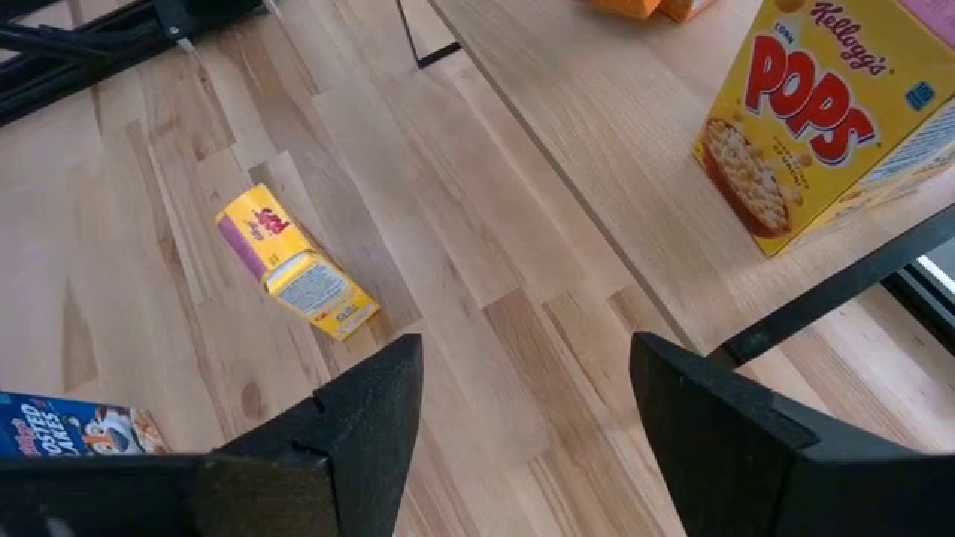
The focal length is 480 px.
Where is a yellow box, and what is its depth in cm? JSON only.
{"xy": [300, 276], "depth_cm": 29.9}
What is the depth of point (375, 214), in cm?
44.7
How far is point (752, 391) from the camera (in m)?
0.07
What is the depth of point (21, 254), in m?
0.48
